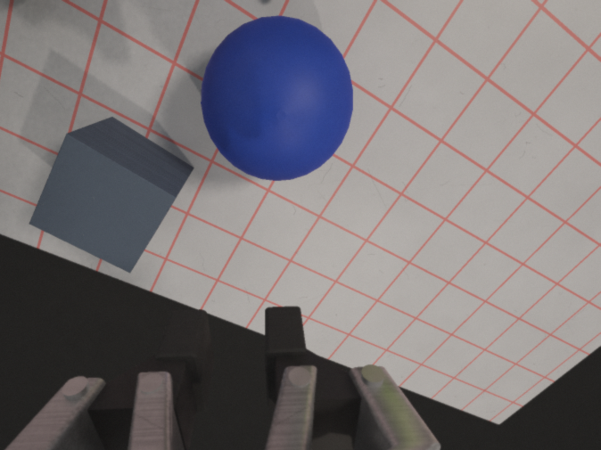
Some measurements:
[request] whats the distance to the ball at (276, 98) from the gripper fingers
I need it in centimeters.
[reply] 8.2 centimetres
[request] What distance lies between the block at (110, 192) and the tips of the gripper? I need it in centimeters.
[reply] 9.7 centimetres
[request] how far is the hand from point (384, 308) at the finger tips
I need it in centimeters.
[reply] 18.2 centimetres
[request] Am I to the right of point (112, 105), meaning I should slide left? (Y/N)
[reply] Y
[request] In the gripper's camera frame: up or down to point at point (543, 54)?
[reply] up
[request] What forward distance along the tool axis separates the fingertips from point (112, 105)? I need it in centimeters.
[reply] 12.3 centimetres
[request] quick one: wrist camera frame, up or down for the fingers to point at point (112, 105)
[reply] up
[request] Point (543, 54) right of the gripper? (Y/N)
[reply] Y
